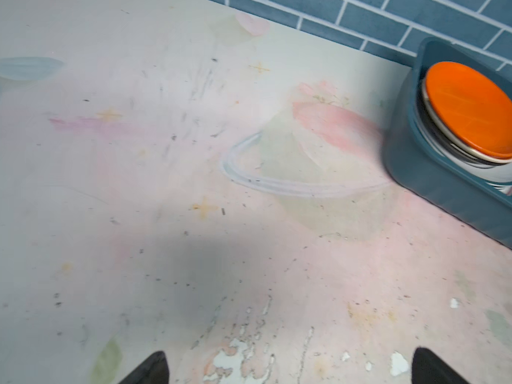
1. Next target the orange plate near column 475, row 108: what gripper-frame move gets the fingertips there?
right 25.1 cm, up 6.0 cm, forward 29.1 cm
